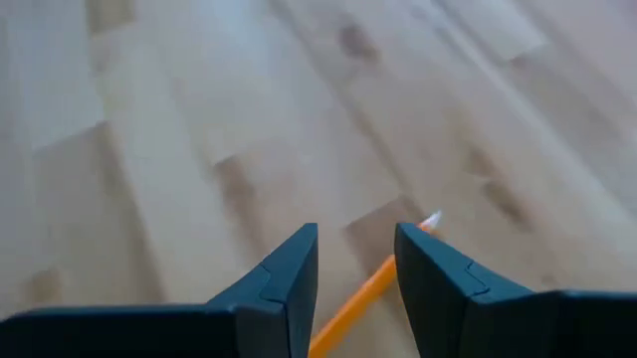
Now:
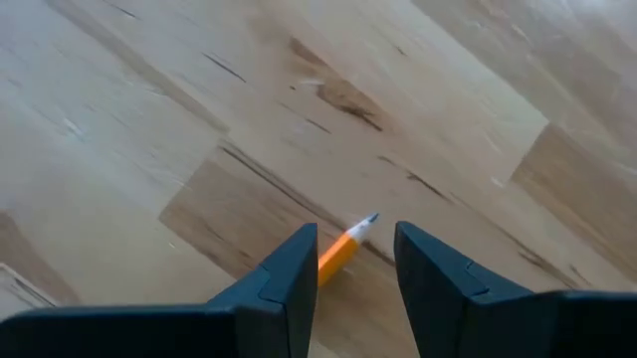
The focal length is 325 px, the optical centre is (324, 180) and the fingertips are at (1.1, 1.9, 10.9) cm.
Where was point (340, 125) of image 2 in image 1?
[496, 217]
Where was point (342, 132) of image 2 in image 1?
[496, 222]
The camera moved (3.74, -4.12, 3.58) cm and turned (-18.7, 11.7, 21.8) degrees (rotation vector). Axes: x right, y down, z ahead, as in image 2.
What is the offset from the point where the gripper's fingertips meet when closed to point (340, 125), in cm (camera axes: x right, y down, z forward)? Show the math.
Match in image 1: (496, 217)
Lens distortion: small
With the camera's turn undone = (496, 217) rotated by (18.7, -11.7, -21.8) degrees = (407, 60)
Parallax in x = 407 - 340 = 67 px
Pixels from centre = 407 - 324 = 83 px
Depth = (focal length · move right - pixels from centre · move ahead) / parallax = (325 · 3.74 - 83 · 3.58) / 67 = (1215.5 - 297.14) / 67 = 918.36 / 67 = 13.7 cm
Right of the camera = (x - centre x) · depth / focal length = (340 - 324) · 13.7 / 325 = 0.7 cm
Down from the camera = (y - centre y) · depth / focal length = (125 - 180) · 13.7 / 325 = -2.3 cm
Offset = (right, down, depth) - fingertips = (0.7, -2.3, 13.7) - (1.1, 1.9, 10.9) = (-0.4, -4.2, 2.8) cm
Would closing now pinch that exact spot? no
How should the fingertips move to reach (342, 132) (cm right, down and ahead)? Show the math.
Match in image 1: (496, 222)
Lens distortion: small
With the camera's turn undone = (496, 222) rotated by (18.7, -11.7, -21.8) degrees = (408, 65)
Parallax in y = 65 - 132 = -67 px
Pixels from centre = 65 - 180 = -115 px
Depth = (focal length · move down - pixels from centre · move ahead) / parallax = (325 · (-4.12) - (-115) · 3.58) / (-67) = (-1339 - (-411.7)) / (-67) = -927.3 / (-67) = 13.8 cm
Right of the camera = (x - centre x) · depth / focal length = (342 - 324) · 13.8 / 325 = 0.8 cm
Down from the camera = (y - centre y) · depth / focal length = (132 - 180) · 13.8 / 325 = -2.0 cm
Offset = (right, down, depth) - fingertips = (0.8, -2.0, 13.8) - (1.1, 1.9, 10.9) = (-0.3, -3.9, 2.9) cm
Would closing now pinch that exact spot? no
